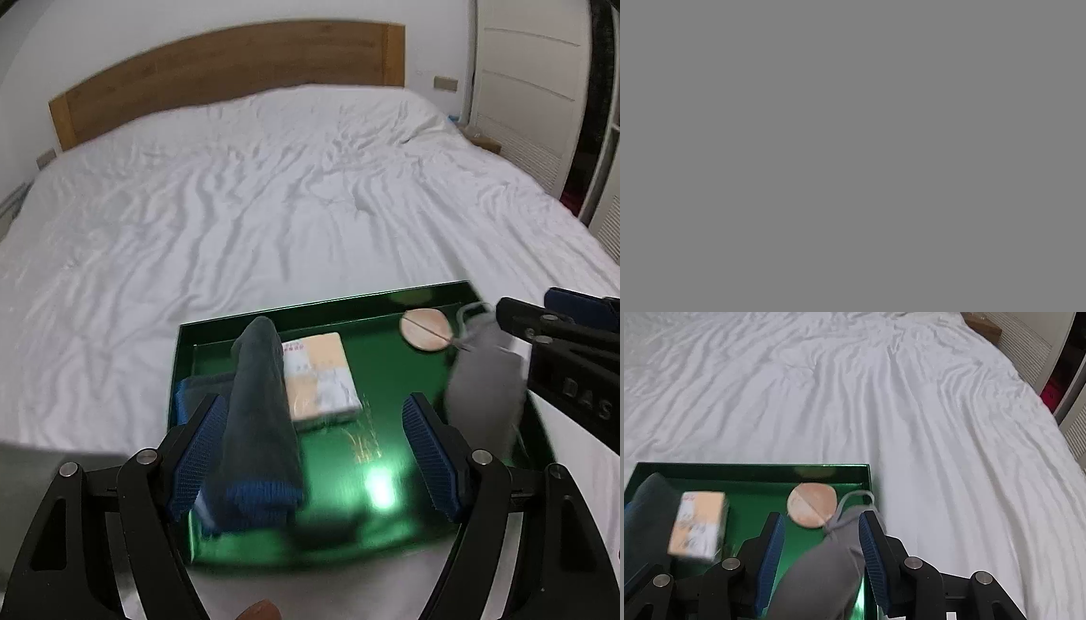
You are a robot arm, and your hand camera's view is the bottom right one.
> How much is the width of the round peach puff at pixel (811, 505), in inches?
~2.3 inches.
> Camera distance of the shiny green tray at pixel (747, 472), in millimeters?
~294 millimeters.
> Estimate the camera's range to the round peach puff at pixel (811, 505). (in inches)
~11.0 inches.
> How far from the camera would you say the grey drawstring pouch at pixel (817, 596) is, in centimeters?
~17.5 centimeters.
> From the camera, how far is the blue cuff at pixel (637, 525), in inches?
~7.4 inches.
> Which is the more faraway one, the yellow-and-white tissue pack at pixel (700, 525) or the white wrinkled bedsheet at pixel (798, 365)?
The white wrinkled bedsheet.
